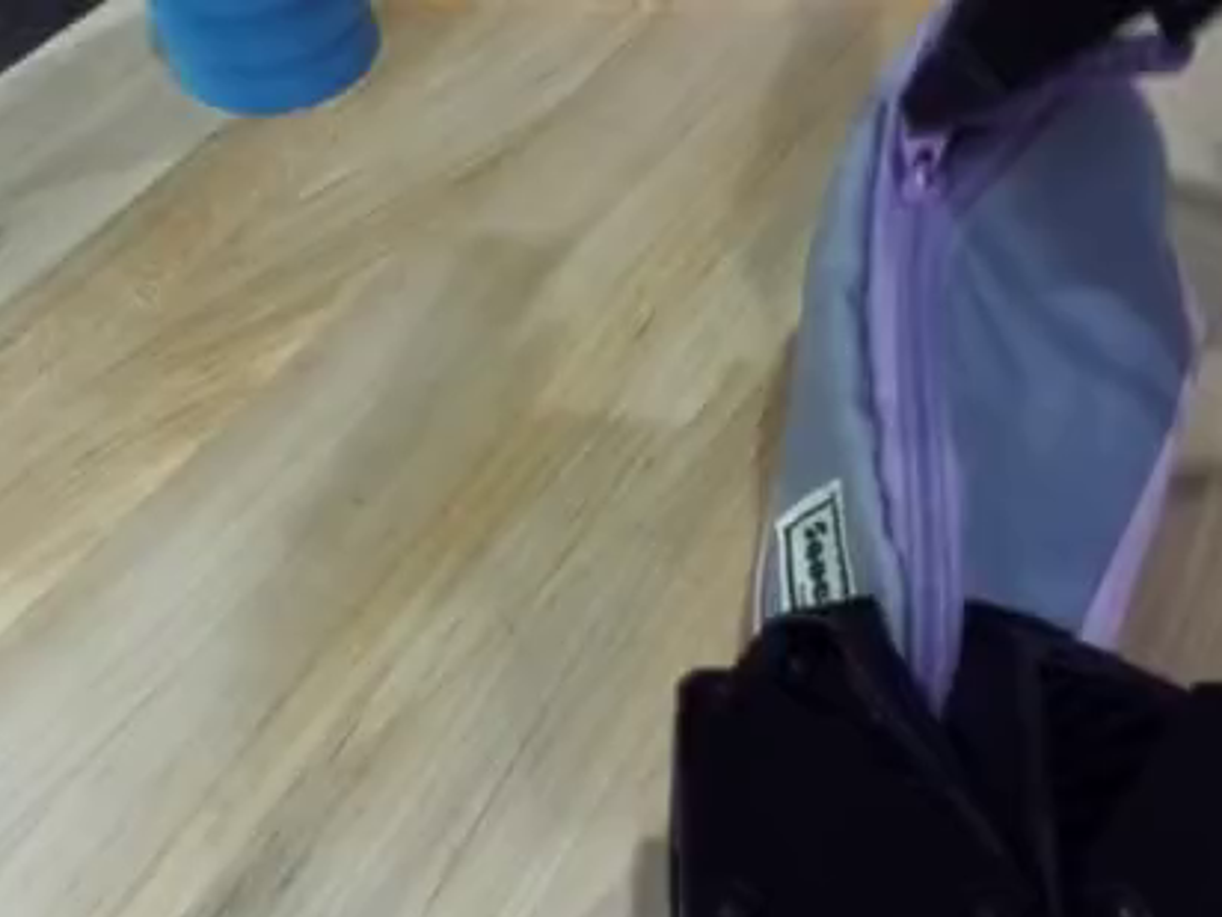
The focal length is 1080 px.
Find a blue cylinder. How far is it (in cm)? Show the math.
Pixel: (265, 45)
Edges: (164, 57), (375, 57)
Span in pixels = 375 - 164 = 211 px
True span ≈ 7.1 cm
Depth = focal length · true span / span in pixels = 1080 · 7.1 / 211 = 36.3 cm
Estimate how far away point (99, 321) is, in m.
0.335
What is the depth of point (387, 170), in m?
0.367
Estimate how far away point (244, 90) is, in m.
0.372
